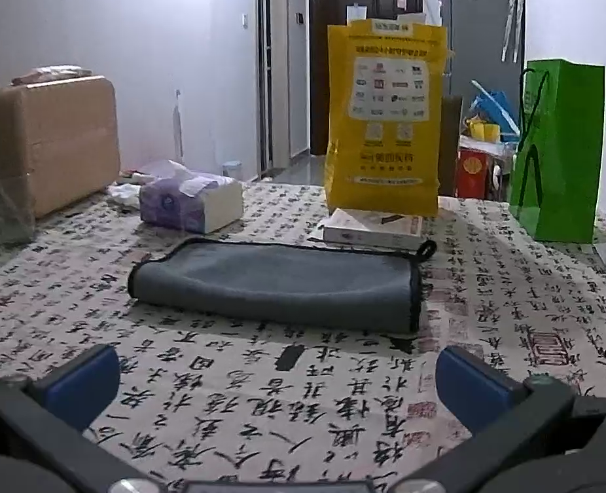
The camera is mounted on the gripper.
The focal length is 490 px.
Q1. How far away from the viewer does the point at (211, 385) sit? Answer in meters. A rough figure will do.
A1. Roughly 0.36 meters from the viewpoint.

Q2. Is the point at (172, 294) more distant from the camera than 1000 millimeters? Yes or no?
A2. no

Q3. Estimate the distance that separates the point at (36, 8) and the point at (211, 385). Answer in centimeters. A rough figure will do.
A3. Approximately 389 centimeters.

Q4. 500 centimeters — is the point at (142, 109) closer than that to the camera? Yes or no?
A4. yes

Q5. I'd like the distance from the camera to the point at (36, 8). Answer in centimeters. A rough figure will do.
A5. That's 306 centimeters.

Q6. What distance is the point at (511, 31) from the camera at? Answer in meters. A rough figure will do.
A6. Estimated at 2.77 meters.

